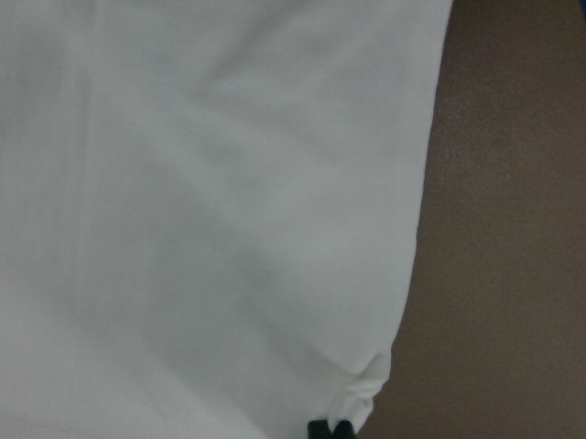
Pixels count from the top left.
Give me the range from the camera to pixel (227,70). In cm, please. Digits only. 18.1
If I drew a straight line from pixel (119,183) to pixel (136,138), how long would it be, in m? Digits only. 0.023
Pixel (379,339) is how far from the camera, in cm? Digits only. 19.4
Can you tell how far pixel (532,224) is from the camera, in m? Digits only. 0.224
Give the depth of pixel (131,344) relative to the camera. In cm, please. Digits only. 21.3
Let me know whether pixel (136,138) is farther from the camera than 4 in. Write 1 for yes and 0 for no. 1
